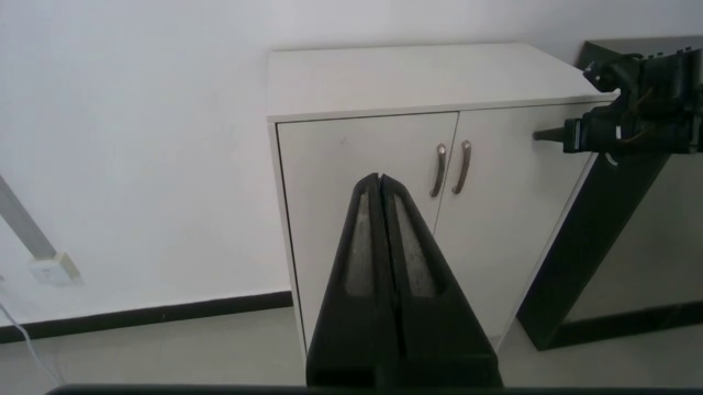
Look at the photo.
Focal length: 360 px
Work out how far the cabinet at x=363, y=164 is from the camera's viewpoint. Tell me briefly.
It's about 52.0 cm away.
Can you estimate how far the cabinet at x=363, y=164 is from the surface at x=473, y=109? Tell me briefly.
I'd say 17.3 cm.
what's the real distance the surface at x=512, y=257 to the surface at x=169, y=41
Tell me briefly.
Estimated: 78.5 cm.
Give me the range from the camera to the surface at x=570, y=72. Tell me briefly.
60.6 cm.
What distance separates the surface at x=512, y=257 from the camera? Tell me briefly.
74.1 cm, roughly.
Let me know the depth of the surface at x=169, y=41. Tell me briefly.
About 64.7 cm from the camera.
